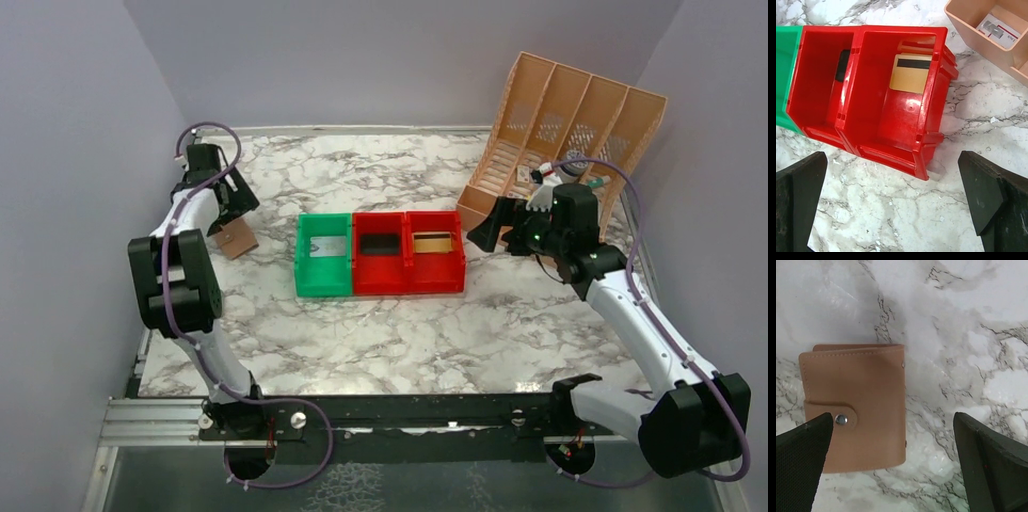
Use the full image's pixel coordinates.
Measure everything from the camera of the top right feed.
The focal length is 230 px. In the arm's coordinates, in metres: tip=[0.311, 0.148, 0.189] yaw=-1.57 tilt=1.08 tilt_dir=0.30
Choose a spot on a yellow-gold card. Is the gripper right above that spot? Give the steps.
Yellow-gold card: at (911, 70)
Going straight down, the gripper lands at: (962, 155)
Gap right in the picture ≈ -0.068 m
Gap up in the picture ≈ 0.126 m
Picture right, in the arm's axes = (cos(yaw), sin(yaw)) = (cos(-1.57), sin(-1.57)) = (0.001, -1.000)
Picture up, in the arm's axes = (-sin(yaw), cos(yaw)) = (1.000, 0.001)
Move = gap right * picture right + gap up * picture up = -0.068 * (0.001, -1.000) + 0.126 * (1.000, 0.001) = (0.126, 0.068) m
Target = tip + move = (0.311, 0.148) + (0.126, 0.068) = (0.437, 0.216) m
Length of the move = sqrt(0.126^2 + 0.068^2) = 0.143 m
Lined up (within 0.02 m)? 0.143 >= 0.02, so no
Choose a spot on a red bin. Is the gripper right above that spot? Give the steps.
Red bin: at (884, 142)
Going straight down, the gripper lands at: (962, 155)
Gap right in the picture ≈ -0.122 m
Gap up in the picture ≈ 0.023 m
Picture right, in the arm's axes = (cos(yaw), sin(yaw)) = (cos(-1.57), sin(-1.57)) = (0.001, -1.000)
Picture up, in the arm's axes = (-sin(yaw), cos(yaw)) = (1.000, 0.001)
Move = gap right * picture right + gap up * picture up = -0.122 * (0.001, -1.000) + 0.023 * (1.000, 0.001) = (0.023, 0.122) m
Target = tip + move = (0.311, 0.148) + (0.023, 0.122) = (0.334, 0.270) m
Length of the move = sqrt(0.023^2 + 0.122^2) = 0.124 m
Lined up (within 0.02 m)? 0.124 >= 0.02, so no
